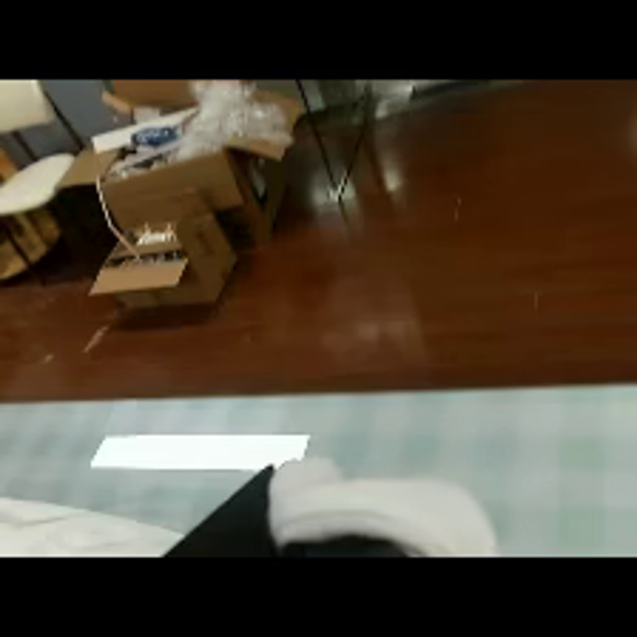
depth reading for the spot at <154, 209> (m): 2.20
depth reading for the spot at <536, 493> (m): 0.58
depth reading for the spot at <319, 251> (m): 2.11
